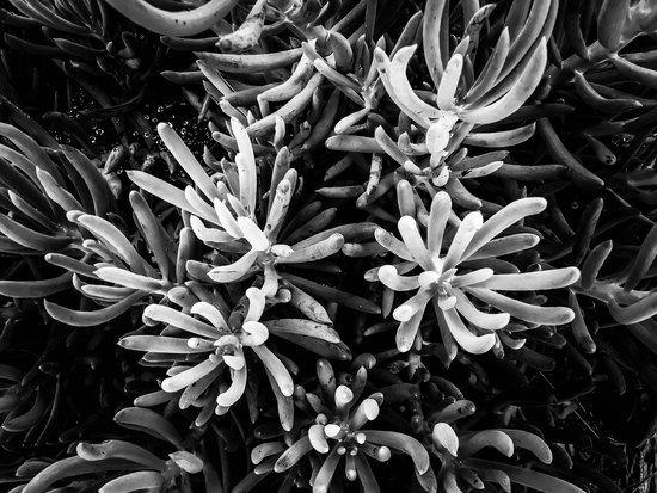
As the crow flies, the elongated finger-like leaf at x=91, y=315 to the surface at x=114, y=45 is 17 cm.
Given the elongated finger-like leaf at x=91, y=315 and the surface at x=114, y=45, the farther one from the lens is the surface at x=114, y=45.
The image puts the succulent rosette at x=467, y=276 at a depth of 35 cm.
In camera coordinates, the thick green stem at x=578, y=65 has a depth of 40 cm.
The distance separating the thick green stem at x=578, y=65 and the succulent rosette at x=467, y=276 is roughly 14 cm.
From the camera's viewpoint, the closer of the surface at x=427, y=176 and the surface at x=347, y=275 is the surface at x=427, y=176.
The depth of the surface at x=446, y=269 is 36 cm.
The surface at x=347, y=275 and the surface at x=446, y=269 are 9 cm apart.
